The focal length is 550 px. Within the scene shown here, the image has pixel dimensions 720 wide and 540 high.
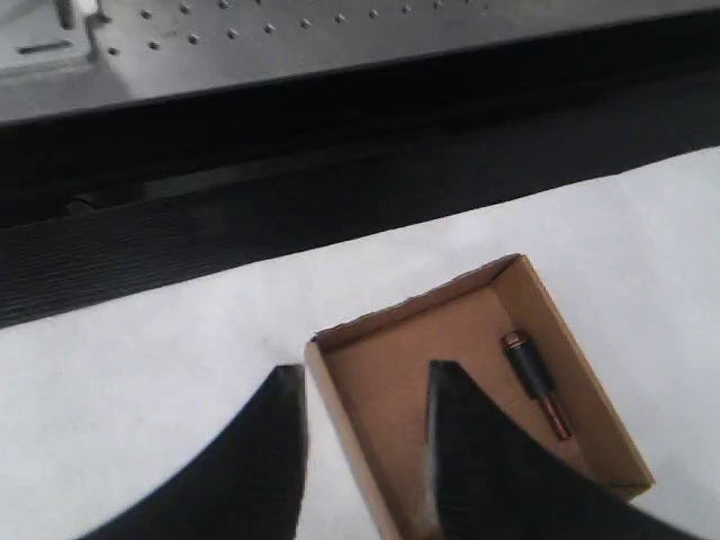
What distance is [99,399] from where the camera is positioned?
35.1cm

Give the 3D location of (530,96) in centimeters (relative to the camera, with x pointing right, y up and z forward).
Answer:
(15.1, 13.4, 49.7)

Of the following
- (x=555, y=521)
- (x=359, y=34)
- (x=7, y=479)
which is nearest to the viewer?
(x=555, y=521)

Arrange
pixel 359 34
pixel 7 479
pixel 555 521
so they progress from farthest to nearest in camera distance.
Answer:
pixel 359 34
pixel 7 479
pixel 555 521

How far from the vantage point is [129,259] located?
39.6 centimetres

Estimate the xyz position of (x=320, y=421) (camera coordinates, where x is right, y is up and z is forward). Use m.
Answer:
(-0.027, -0.114, 0.362)

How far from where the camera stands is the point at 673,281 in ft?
1.392

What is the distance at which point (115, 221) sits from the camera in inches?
15.98

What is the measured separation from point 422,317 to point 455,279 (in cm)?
4.7

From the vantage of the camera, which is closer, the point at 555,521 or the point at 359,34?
the point at 555,521

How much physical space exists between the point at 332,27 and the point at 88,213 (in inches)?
8.98

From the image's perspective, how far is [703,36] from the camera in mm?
517

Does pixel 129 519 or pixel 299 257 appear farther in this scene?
pixel 299 257

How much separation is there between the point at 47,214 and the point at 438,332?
0.957 ft

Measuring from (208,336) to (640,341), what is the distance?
0.306 metres

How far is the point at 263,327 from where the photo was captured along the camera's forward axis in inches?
15.03

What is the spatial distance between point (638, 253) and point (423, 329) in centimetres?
18.4

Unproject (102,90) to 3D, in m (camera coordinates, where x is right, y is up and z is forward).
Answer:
(-0.173, 0.104, 0.376)

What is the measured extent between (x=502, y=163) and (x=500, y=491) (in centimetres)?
41.9

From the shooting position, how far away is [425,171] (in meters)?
0.453

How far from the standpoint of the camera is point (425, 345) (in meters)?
0.381

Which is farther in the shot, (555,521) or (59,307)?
(59,307)

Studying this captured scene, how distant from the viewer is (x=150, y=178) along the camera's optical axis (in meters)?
0.425
